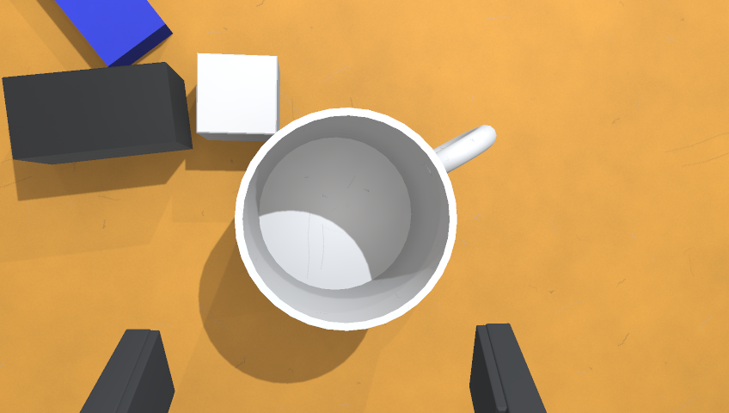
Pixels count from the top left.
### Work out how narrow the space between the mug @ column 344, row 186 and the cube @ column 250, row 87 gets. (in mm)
about 5 mm

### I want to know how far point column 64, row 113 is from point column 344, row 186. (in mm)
about 137 mm

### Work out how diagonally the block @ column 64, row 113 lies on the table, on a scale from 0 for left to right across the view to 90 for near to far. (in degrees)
about 7°

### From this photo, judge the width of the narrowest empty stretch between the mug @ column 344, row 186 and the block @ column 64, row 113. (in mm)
about 39 mm

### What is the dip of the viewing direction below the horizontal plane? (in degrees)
about 84°

